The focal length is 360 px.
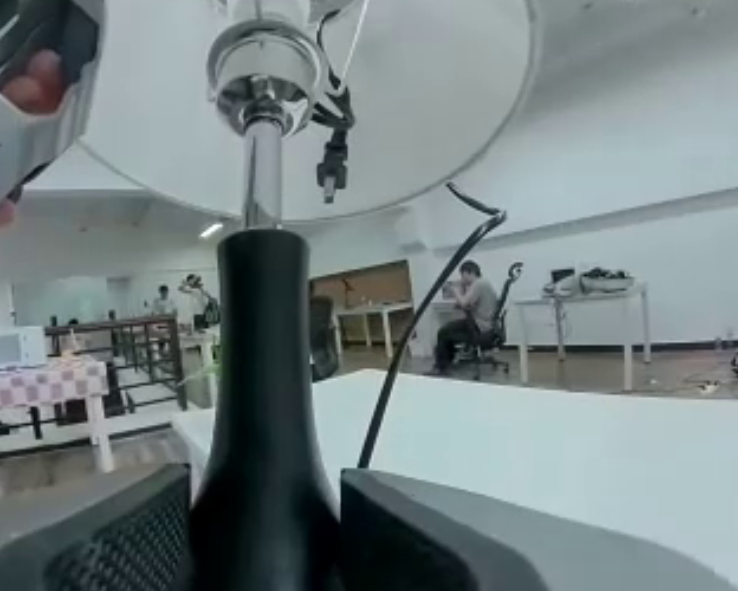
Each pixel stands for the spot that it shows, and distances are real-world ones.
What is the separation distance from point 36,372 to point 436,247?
4.873 meters

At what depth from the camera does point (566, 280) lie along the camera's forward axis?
9.977ft

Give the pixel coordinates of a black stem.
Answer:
(263, 481)

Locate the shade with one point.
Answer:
(443,10)

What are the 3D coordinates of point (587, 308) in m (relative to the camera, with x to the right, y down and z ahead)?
(2.391, 0.140, 3.844)

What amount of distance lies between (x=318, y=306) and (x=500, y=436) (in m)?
2.290

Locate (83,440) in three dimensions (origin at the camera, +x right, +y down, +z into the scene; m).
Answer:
(-2.168, 1.197, 2.110)

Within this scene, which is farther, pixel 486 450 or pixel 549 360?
pixel 549 360

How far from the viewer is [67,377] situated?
140.0 cm

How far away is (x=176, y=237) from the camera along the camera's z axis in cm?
490.7

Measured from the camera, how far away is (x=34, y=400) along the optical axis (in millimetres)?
1255

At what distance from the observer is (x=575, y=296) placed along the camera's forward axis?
113.49 inches

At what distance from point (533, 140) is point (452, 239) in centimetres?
163.6

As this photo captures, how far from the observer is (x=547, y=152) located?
4.005m

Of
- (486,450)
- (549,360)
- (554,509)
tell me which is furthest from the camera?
(549,360)

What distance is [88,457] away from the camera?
186.2 centimetres

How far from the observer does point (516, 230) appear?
176.12 inches

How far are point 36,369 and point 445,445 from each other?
2.088 metres
